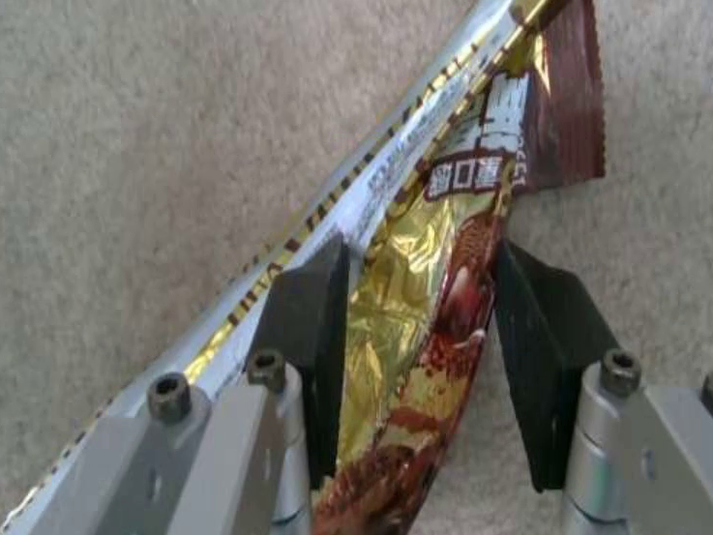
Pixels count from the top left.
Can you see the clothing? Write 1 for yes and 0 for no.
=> 0
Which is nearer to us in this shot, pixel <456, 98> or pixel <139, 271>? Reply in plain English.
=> Pixel <456, 98> is nearer.
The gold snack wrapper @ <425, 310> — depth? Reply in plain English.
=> About 12.0 centimeters from the camera.
